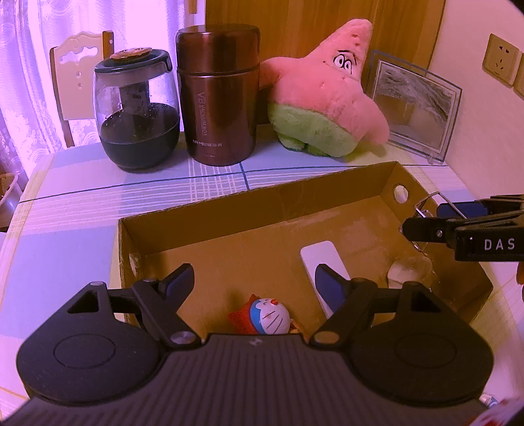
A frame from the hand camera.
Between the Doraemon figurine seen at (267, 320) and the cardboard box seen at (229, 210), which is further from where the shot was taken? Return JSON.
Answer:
{"estimate": "cardboard box"}
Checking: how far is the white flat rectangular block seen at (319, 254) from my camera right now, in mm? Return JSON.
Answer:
{"estimate_mm": 234}
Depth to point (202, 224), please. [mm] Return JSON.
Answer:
{"estimate_mm": 235}
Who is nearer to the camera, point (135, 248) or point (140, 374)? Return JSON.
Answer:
{"estimate": "point (140, 374)"}
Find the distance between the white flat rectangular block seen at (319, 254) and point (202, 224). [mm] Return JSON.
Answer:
{"estimate_mm": 119}
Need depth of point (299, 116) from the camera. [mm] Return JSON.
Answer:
{"estimate_mm": 320}
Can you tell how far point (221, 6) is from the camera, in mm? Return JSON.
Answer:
{"estimate_mm": 265}
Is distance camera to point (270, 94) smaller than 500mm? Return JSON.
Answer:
{"estimate": true}
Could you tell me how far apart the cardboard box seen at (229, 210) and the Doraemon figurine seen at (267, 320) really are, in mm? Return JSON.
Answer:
{"estimate_mm": 111}
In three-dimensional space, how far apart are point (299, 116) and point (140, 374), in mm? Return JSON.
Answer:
{"estimate_mm": 334}
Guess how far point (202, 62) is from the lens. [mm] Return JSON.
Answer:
{"estimate_mm": 244}
